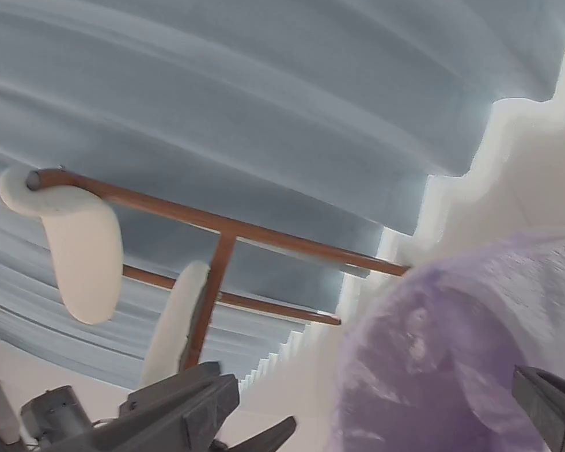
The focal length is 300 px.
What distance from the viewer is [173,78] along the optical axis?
1.658 ft

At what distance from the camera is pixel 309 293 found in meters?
0.871

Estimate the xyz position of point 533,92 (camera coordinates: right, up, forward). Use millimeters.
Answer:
(377, 221, 335)

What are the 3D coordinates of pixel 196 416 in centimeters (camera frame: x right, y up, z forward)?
(-2.7, -5.1, 7.6)

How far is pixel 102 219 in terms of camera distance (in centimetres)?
54.7

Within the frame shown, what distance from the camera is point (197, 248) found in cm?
79.0

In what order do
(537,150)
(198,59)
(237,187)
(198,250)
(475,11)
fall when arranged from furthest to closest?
(198,250)
(237,187)
(198,59)
(537,150)
(475,11)

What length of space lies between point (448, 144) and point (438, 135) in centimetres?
2.8

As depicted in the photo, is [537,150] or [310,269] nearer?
[537,150]

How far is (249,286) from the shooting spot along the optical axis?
84.7 cm

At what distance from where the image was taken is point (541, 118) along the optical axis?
0.368m

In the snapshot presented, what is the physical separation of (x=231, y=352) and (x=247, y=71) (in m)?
1.330

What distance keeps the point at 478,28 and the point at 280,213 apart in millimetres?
530

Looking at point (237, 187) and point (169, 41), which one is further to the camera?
point (237, 187)

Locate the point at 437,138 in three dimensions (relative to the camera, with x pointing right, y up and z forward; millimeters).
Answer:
(257, 155, 453)

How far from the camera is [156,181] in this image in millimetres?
652

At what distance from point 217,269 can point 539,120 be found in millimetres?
632

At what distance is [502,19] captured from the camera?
0.284 m

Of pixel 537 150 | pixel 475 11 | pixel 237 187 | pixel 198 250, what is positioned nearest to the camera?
pixel 475 11

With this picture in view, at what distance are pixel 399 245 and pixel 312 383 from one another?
56.9 cm

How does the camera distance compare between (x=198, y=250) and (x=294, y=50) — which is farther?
(x=198, y=250)

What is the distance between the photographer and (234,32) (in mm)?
389

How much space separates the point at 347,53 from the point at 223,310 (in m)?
0.881
